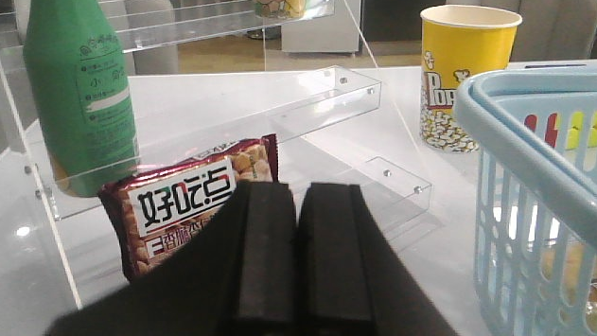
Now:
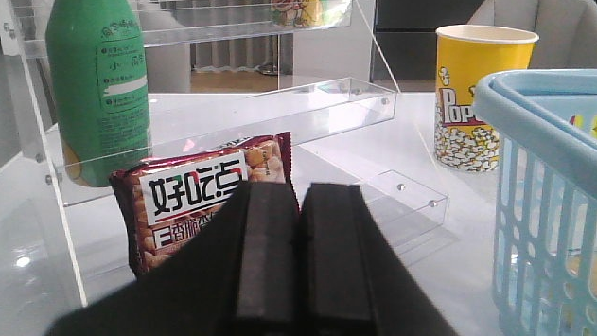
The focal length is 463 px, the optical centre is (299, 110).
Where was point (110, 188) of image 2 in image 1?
[99, 200]
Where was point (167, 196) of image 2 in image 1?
[157, 208]
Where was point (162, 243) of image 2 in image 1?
[154, 252]
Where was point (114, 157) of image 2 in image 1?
[102, 170]
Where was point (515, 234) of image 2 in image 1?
[494, 232]
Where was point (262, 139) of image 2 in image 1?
[248, 144]
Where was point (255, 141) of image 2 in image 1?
[242, 146]
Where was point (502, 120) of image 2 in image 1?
[480, 132]
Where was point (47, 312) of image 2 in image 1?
[48, 317]
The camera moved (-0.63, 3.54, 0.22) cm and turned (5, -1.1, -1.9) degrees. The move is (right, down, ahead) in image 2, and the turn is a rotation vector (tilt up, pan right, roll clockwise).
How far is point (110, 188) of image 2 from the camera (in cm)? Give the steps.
In image 1: (99, 200)
Lens distortion: small
Without the rotation = (99, 200) rotated by (-5, 1.1, 1.9) degrees = (102, 235)
Parallax in y = 235 − 188 = 47 px
Pixels from centre = 235 − 110 = 125 px
Depth = (focal length × move down − pixels from centre × move ahead) / parallax = (463 × 3.54 − 125 × 0.22) / 47 = (1639.02 − 27.5) / 47 = 1611.52 / 47 = 34.3 cm
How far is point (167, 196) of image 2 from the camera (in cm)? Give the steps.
In image 1: (157, 208)
Lens distortion: small
Without the rotation = (157, 208) rotated by (-5, 1.1, 1.9) degrees = (160, 246)
Parallax in y = 246 − 196 = 50 px
Pixels from centre = 246 − 110 = 136 px
Depth = (focal length × move down − pixels from centre × move ahead) / parallax = (463 × 3.54 − 136 × 0.22) / 50 = (1639.02 − 29.92) / 50 = 1609.1 / 50 = 32.2 cm
